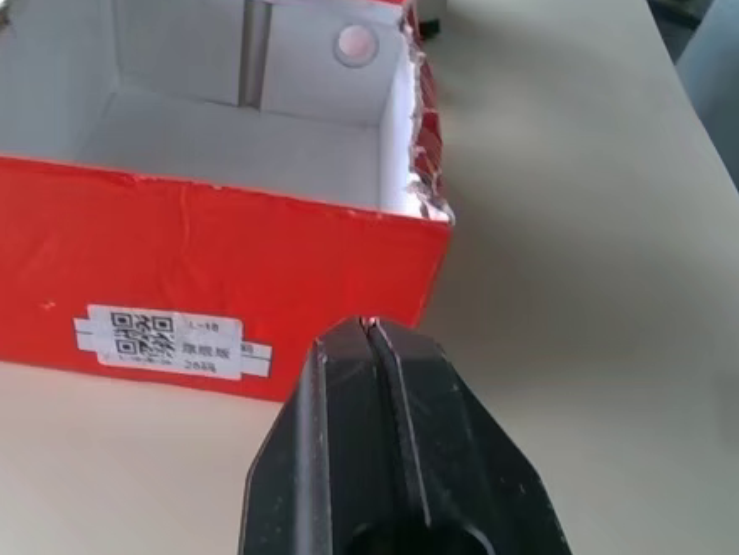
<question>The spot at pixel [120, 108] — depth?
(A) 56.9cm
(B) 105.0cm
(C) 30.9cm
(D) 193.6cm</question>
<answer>C</answer>
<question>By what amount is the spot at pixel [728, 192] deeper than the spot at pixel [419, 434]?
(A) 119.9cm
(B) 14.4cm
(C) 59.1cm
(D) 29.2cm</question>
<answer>D</answer>
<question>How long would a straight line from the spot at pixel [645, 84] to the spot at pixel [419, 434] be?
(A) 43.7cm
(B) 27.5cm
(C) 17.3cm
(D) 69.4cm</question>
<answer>A</answer>
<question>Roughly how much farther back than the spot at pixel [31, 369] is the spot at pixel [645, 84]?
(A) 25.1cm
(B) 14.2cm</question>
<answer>A</answer>
